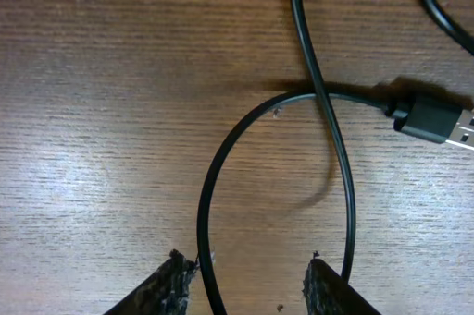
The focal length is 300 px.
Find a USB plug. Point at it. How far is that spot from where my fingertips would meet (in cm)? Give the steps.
Where the fingertips would meet: at (250, 273), depth: about 9.5 cm
USB plug: at (434, 120), depth: about 10.5 cm
Ahead = object depth - fingertip depth = 10.5 - 9.5 = 1.0 cm
Right of the fingertips: about 6.5 cm
Down from the fingertips: about -5.0 cm
Distance = sqrt(ahead^2 + right^2 + down^2) = sqrt(1.0^2 + 6.5^2 + (-5.0)^2) = 8.3 cm
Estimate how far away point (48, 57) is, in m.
0.103
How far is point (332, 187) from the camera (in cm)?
12.8
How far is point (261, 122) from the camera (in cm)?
11.4
